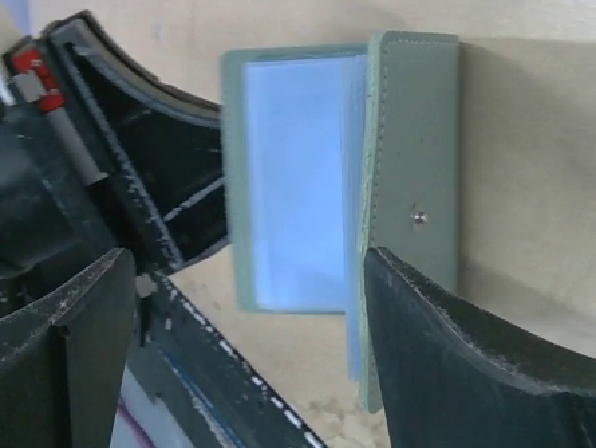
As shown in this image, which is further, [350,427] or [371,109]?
[350,427]

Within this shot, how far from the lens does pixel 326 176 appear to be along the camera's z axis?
0.639 feet

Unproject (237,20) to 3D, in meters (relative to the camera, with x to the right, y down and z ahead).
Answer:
(-0.032, -0.107, 0.301)

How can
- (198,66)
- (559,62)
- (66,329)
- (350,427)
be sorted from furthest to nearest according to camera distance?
(198,66) > (350,427) > (559,62) > (66,329)

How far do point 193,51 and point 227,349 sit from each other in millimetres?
189

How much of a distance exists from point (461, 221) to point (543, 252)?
31mm

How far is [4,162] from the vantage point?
0.194 metres

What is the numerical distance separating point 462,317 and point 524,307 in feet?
0.370

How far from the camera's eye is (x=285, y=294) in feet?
0.694

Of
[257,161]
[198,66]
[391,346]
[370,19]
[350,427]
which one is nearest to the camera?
[391,346]

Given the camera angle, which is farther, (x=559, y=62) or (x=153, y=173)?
(x=153, y=173)

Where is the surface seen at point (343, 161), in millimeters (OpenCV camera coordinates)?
(14, -20, 192)

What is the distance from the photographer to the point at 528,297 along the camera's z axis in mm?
198

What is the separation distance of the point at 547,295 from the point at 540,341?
111 mm

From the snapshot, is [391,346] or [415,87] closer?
[391,346]

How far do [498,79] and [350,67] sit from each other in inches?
1.91

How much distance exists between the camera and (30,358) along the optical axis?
79 mm

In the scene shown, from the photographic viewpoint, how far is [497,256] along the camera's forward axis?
20.5cm

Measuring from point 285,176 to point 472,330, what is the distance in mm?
117

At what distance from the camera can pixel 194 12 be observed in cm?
33.4

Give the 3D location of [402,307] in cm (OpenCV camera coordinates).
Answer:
(2.0, 1.6, 11.5)

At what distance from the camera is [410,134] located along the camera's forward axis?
0.614 ft

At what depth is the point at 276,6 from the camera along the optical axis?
0.895 feet
